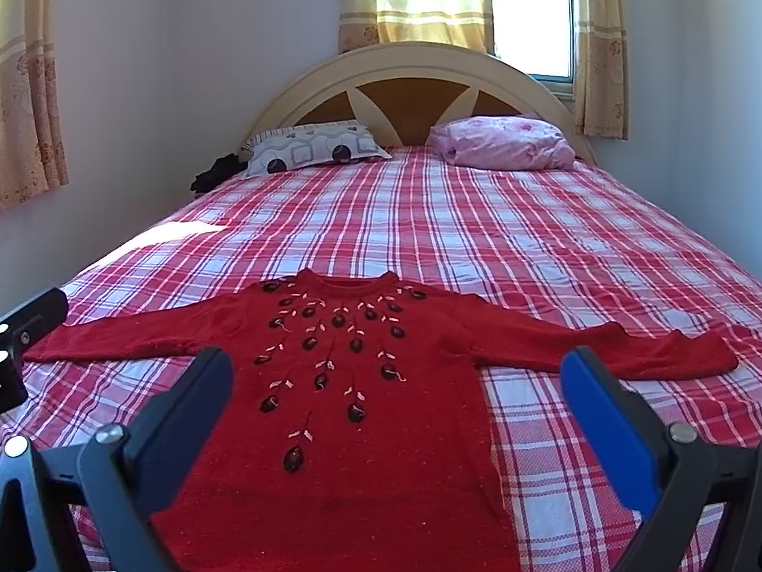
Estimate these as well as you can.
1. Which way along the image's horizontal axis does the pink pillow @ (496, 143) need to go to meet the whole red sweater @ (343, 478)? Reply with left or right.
left
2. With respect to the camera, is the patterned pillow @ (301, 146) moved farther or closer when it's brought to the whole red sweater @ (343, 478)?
closer
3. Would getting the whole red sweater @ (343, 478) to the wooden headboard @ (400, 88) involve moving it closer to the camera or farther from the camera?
farther
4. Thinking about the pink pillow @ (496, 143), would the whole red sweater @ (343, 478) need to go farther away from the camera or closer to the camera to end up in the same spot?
farther
